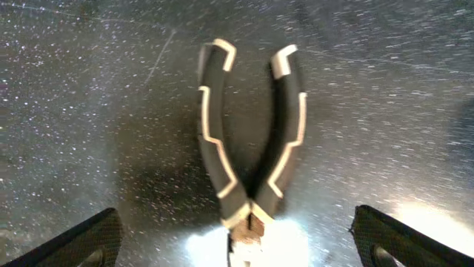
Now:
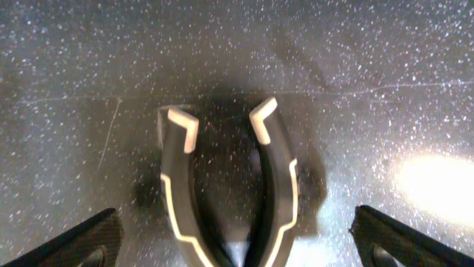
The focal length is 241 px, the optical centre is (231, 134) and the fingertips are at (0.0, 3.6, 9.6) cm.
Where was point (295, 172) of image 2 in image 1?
[303, 102]
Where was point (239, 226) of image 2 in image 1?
[251, 152]
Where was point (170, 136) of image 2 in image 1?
[214, 57]
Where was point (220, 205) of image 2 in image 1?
[238, 130]
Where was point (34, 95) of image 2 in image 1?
[108, 15]
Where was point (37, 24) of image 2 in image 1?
out of view
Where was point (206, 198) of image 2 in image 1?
[228, 122]
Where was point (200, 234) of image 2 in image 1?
[224, 140]
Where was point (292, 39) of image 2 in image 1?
[310, 12]
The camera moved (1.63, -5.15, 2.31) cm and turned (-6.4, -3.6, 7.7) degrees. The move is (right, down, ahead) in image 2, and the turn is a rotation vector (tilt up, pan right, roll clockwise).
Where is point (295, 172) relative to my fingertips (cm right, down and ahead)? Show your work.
Match in image 1: (303, 102)
Lens distortion: small
With the camera's turn undone = (303, 102) rotated by (6.4, 3.6, -7.7) degrees = (315, 62)
Shift in y = 62 - 172 = -110 px
Pixels from centre = 62 - 134 = -72 px
Depth = (focal length * move down - pixels from centre * move ahead) / shift = (241 * (-5.15) - (-72) * 2.31) / (-110) = (-1241.15 - (-166.32)) / (-110) = -1074.83 / (-110) = 9.8 cm
Right of the camera = (x - centre x) * depth / focal length = (295 - 231) * 9.8 / 241 = 2.6 cm
Down from the camera = (y - centre y) * depth / focal length = (172 - 134) * 9.8 / 241 = 1.5 cm
From the fingertips = (right, down, depth) - fingertips = (2.6, 1.5, 9.8) - (0.0, 3.6, 9.6) = (2.6, -2.1, 0.2) cm
Between the fingers? maybe
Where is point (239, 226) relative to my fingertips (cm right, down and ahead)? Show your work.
Match in image 1: (251, 152)
Lens distortion: small
With the camera's turn undone = (251, 152) rotated by (6.4, 3.6, -7.7) degrees = (267, 121)
Shift in y = 121 - 226 = -105 px
Pixels from centre = 121 - 134 = -13 px
Depth = (focal length * move down - pixels from centre * move ahead) / shift = (241 * (-5.15) - (-13) * 2.31) / (-105) = (-1241.15 - (-30.03)) / (-105) = -1211.12 / (-105) = 11.5 cm
Right of the camera = (x - centre x) * depth / focal length = (239 - 231) * 11.5 / 241 = 0.4 cm
Down from the camera = (y - centre y) * depth / focal length = (226 - 134) * 11.5 / 241 = 4.4 cm
From the fingertips = (right, down, depth) - fingertips = (0.4, 4.4, 11.5) - (0.0, 3.6, 9.6) = (0.4, 0.8, 1.9) cm
Between the fingers? maybe
